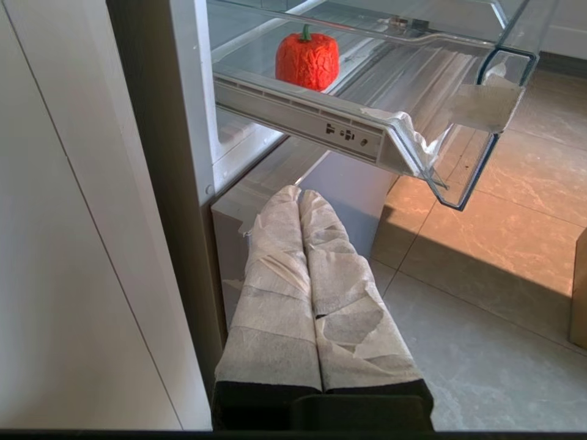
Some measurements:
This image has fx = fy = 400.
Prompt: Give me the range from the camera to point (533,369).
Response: Estimated at 1.178 m.

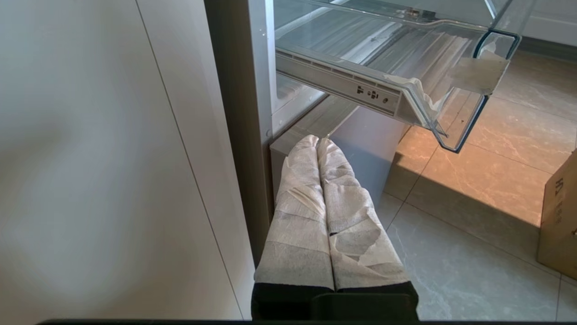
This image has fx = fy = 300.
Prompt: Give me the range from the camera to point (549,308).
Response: Estimated at 1.034 m.

